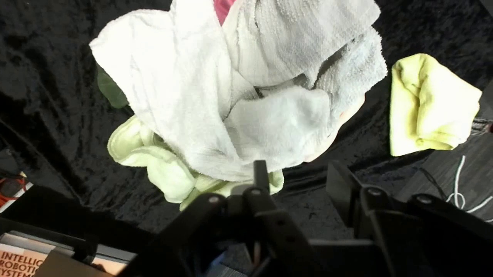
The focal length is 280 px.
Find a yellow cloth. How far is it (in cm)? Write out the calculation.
Location: (433, 98)
Edges: (435, 59), (435, 149)
Size in pixels = 149 − 59 = 90 px
Real size ≈ 15.1 cm
Distance = focal length × real size / size in pixels = 280 × 15.1 / 90 = 47.0 cm
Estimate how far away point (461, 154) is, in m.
1.79
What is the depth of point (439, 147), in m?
0.47
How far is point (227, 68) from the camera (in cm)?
30.7
